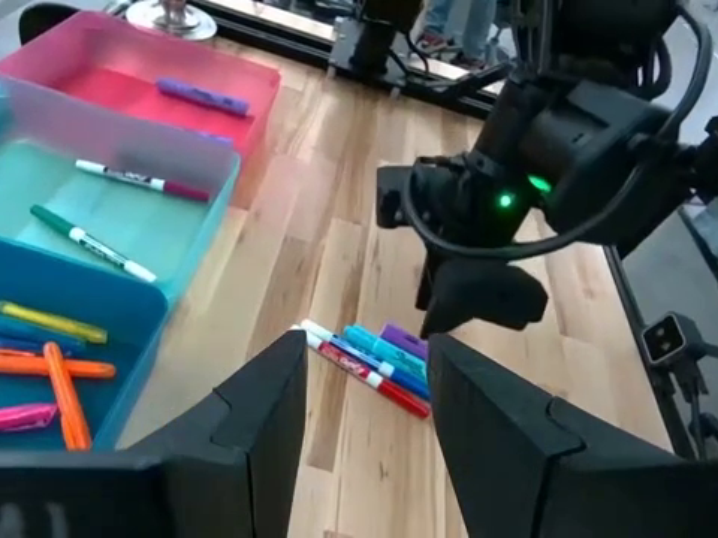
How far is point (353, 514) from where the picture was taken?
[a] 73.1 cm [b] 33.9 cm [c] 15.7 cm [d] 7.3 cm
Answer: [b] 33.9 cm
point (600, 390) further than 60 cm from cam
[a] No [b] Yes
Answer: [a] No
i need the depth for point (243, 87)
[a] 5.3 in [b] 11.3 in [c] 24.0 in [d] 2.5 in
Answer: [c] 24.0 in
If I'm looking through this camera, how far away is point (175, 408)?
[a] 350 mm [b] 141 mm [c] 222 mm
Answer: [a] 350 mm
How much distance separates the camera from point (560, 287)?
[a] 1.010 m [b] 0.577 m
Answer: [b] 0.577 m
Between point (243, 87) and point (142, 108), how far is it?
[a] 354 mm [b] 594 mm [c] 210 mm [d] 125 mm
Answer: [d] 125 mm
